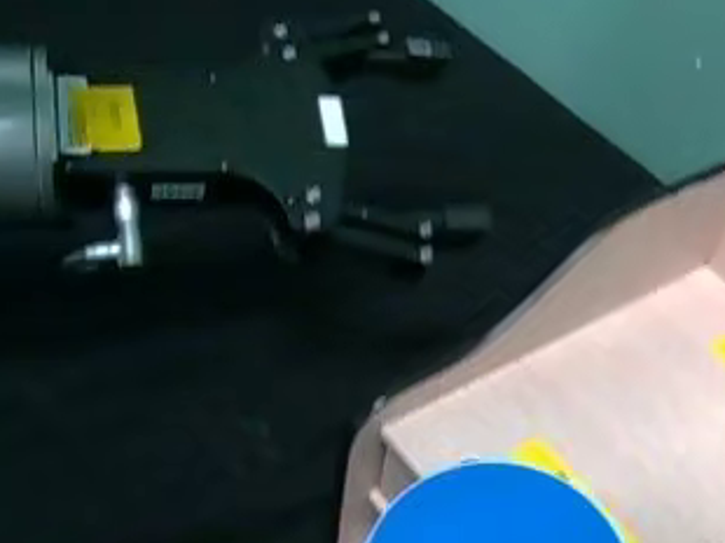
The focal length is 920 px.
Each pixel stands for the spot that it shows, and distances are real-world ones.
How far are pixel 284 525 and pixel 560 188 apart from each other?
0.938 ft

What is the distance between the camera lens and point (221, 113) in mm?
325

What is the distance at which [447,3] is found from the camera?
0.704 meters

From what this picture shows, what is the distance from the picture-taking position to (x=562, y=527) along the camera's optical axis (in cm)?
15.3

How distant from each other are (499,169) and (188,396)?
9.84 inches

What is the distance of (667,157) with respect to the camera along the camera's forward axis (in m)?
0.570

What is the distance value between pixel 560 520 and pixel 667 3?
0.456m

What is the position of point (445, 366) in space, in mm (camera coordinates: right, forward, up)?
(28, 306, -32)

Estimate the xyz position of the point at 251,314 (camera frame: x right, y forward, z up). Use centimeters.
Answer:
(-5.3, 45.1, -2.1)

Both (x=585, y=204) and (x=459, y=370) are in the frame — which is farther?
(x=585, y=204)

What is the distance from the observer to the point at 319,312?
458mm

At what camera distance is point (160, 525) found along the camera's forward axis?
1.189 feet

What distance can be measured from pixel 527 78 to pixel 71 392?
389 mm

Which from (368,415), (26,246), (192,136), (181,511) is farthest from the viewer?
(26,246)

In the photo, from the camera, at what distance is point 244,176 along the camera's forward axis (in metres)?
0.318

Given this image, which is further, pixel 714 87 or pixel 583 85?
pixel 583 85

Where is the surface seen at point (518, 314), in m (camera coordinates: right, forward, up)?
(0.054, 0.313, -0.015)

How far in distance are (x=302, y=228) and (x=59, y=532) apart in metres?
0.154

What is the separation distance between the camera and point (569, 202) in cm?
54.7

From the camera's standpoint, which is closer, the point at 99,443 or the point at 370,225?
the point at 370,225

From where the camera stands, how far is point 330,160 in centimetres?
32.8

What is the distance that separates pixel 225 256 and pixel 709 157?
0.956 ft

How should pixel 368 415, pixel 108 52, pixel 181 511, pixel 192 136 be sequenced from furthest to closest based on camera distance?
pixel 108 52, pixel 181 511, pixel 192 136, pixel 368 415
